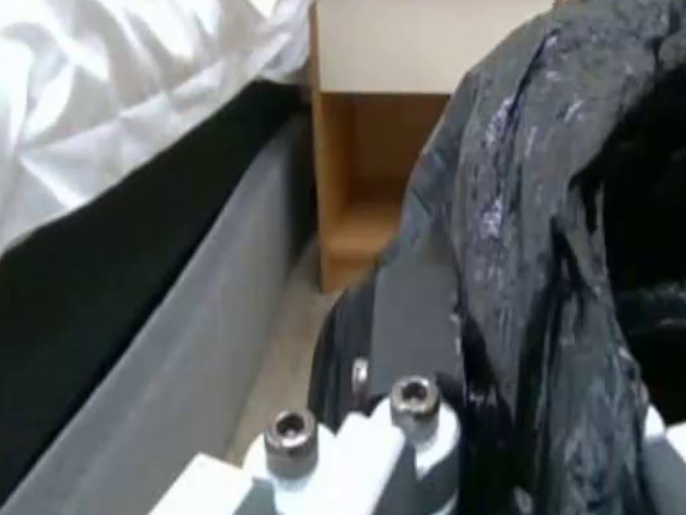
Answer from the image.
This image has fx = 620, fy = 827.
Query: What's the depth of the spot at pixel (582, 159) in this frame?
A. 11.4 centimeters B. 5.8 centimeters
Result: A
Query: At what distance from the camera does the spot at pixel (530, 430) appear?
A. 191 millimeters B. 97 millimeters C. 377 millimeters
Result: B
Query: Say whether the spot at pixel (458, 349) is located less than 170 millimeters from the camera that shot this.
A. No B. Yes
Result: B
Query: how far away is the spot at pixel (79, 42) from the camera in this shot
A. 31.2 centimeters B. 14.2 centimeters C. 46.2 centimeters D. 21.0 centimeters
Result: C
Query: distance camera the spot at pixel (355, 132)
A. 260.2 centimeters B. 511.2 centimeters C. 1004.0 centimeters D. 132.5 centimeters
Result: D
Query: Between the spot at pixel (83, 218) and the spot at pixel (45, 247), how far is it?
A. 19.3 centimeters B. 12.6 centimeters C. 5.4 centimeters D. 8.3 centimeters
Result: C
